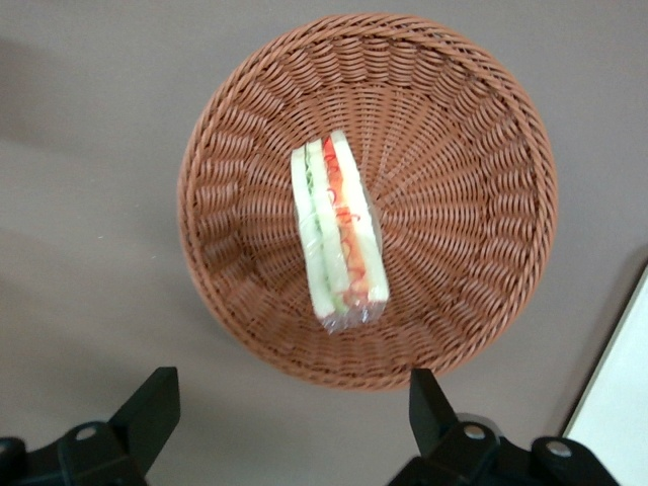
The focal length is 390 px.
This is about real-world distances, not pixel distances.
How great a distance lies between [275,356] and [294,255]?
8.9cm

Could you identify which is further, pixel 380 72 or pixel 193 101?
pixel 193 101

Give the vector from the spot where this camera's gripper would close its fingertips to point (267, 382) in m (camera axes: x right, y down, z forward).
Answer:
(-0.047, 0.082, 0.229)

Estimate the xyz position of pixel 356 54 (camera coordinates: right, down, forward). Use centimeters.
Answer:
(2.3, -14.9, 30.0)

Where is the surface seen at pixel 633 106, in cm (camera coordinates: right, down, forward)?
(26.3, -12.1, 33.6)

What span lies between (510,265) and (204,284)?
0.826ft

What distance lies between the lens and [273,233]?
35.2 centimetres

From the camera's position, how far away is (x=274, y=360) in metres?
0.328

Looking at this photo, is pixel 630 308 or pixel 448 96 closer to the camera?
pixel 448 96

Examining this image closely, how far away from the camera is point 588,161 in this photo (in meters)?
0.345

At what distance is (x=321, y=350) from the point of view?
1.140 feet

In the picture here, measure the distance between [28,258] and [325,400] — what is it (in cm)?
31.9

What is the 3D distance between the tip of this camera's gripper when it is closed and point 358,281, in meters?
0.092

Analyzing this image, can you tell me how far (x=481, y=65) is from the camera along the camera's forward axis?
28.0 centimetres

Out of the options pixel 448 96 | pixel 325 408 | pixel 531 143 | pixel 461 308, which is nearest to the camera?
pixel 531 143

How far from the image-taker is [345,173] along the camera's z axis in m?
0.284

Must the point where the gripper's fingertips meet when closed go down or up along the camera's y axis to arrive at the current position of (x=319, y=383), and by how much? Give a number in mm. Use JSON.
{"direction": "down", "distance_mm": 62}

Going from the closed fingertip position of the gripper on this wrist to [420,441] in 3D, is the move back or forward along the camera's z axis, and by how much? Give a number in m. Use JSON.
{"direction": "back", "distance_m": 0.033}

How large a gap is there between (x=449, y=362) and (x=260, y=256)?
18.7 cm

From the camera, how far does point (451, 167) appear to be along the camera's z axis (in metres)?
0.333

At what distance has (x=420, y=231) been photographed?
345 millimetres

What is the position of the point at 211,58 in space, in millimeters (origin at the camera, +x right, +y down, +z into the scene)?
(-100, -164, 337)

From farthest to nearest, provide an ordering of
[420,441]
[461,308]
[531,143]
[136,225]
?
[136,225]
[461,308]
[531,143]
[420,441]

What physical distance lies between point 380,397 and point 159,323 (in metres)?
0.230

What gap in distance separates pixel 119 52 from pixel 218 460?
404mm

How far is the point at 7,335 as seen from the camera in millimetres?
390

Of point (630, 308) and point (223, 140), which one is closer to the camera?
point (223, 140)
